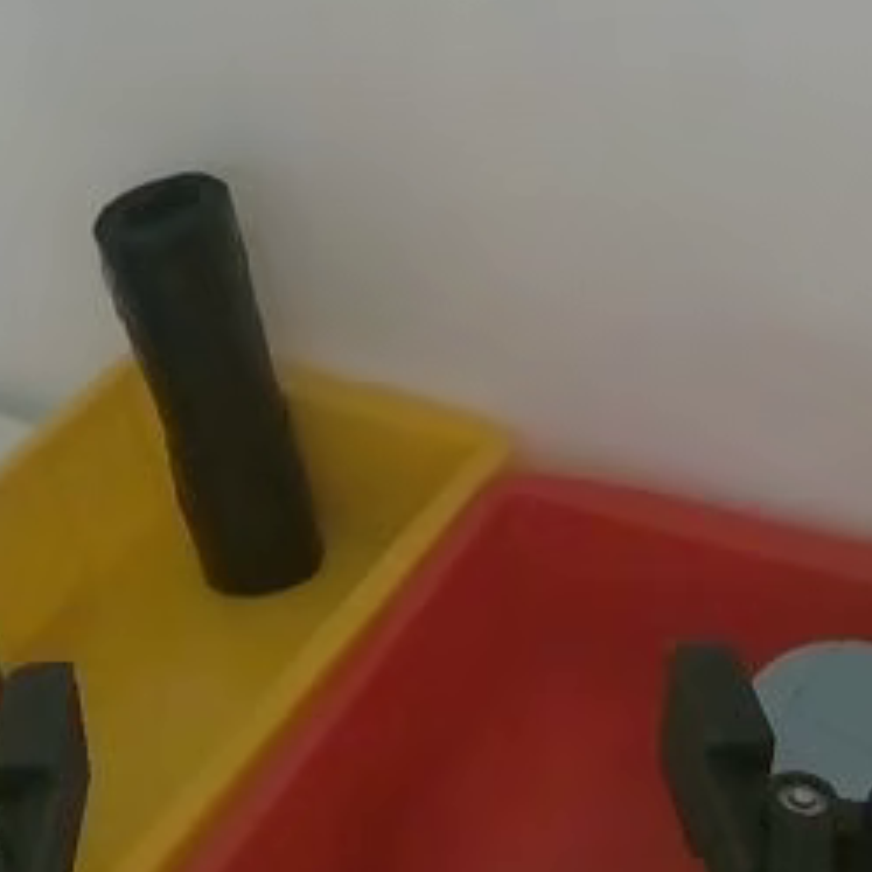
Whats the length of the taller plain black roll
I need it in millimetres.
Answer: 157 millimeters
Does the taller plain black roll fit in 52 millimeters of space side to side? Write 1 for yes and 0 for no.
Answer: 1
